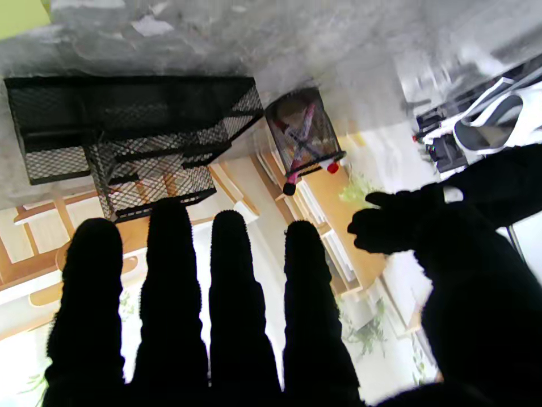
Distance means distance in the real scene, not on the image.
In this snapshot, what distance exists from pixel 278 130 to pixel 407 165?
650 millimetres

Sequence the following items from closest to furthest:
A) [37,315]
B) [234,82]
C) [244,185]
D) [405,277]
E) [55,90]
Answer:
[55,90], [234,82], [37,315], [244,185], [405,277]

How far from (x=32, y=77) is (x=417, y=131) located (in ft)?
3.506

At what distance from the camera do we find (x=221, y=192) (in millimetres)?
599

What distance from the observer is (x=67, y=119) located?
0.226 metres

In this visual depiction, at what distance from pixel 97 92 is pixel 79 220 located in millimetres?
308

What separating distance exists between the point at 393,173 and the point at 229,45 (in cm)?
75.4

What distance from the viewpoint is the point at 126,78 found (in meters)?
0.237

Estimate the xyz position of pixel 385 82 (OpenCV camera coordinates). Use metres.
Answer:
(0.182, -0.194, 0.510)

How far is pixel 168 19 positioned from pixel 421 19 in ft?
0.893

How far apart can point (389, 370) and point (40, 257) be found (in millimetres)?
637

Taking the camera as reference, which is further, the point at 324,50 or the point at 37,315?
the point at 37,315

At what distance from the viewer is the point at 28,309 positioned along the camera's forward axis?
391mm

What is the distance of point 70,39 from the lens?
0.587 ft

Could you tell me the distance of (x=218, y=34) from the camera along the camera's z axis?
0.231 meters

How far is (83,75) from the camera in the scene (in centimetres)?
21.6

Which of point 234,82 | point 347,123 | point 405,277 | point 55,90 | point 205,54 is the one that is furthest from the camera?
point 405,277

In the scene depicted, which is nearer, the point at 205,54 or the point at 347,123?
the point at 205,54

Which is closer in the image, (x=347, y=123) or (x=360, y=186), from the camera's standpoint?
(x=347, y=123)

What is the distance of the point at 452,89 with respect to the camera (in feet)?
2.524

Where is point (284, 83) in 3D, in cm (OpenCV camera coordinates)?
(1.4, -13.9, 36.2)

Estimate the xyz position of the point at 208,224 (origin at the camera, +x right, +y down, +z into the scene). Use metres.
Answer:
(-0.113, 0.037, 0.551)

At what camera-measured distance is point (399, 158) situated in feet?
3.088
